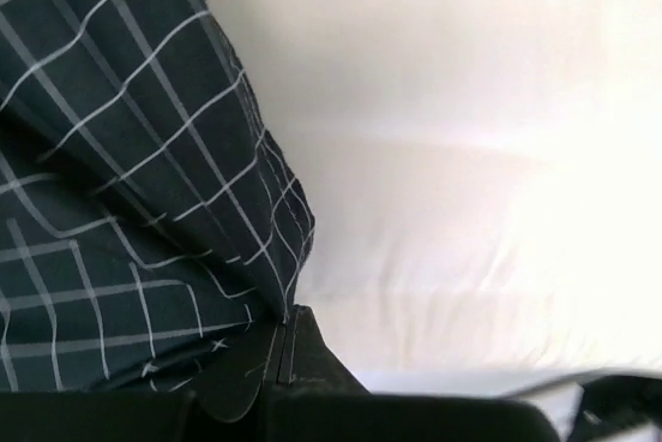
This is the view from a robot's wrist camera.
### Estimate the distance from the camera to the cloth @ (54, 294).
7.8 inches

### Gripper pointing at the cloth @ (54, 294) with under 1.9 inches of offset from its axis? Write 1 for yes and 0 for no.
0

